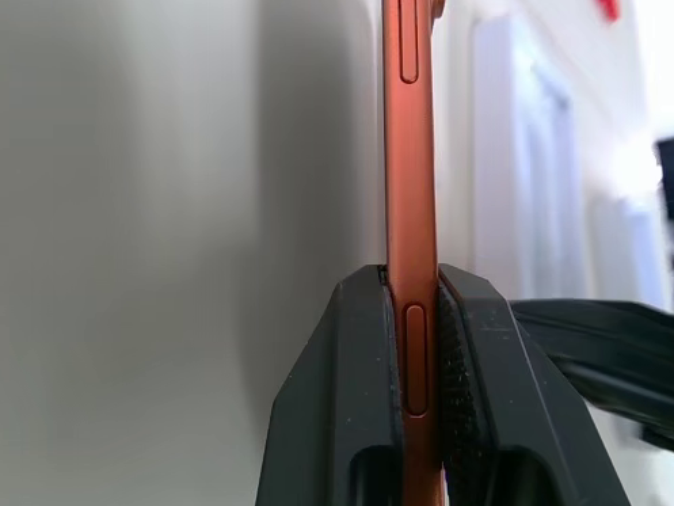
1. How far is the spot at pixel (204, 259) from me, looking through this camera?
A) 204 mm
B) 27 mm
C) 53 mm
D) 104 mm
D)
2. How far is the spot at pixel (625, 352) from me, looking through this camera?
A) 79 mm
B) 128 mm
B)
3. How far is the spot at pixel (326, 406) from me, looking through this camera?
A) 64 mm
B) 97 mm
A)
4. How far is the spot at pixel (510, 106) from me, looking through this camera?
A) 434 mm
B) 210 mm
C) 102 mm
B)
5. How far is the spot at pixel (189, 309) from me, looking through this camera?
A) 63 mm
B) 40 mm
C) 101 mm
C)
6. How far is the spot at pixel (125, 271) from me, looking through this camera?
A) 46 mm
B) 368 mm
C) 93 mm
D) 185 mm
C)
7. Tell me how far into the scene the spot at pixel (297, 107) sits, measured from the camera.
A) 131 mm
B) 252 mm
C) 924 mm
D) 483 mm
A)
